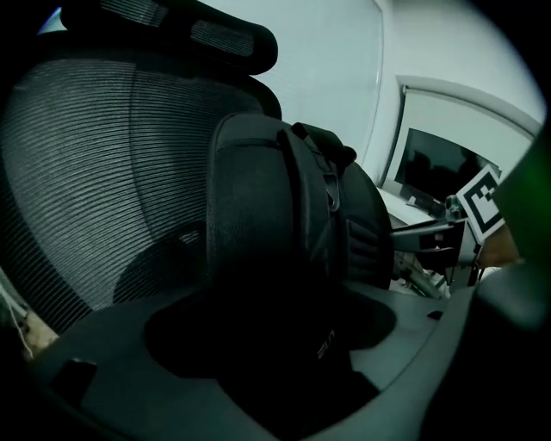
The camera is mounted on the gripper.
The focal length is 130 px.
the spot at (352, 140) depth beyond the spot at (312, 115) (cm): 18.3
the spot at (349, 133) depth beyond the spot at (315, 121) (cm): 12.7
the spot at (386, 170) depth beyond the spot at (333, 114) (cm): 52.1
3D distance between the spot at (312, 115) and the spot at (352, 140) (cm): 35.2
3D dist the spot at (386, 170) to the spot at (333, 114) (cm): 97.9
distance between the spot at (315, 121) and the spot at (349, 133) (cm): 28.7
